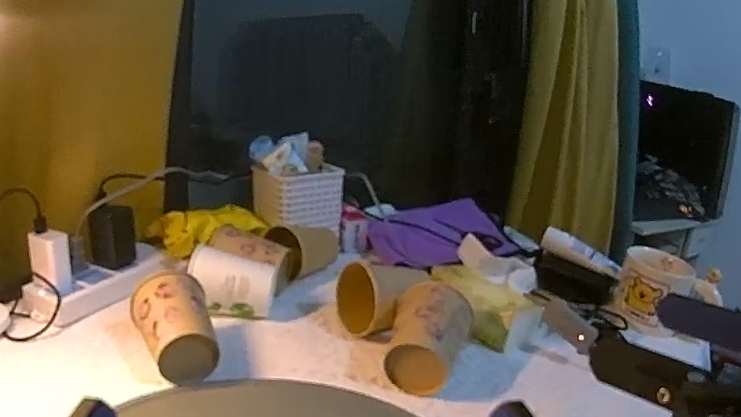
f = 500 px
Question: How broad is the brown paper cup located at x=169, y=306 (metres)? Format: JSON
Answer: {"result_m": 0.058}

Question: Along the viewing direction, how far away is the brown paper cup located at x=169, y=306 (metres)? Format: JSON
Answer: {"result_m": 0.397}

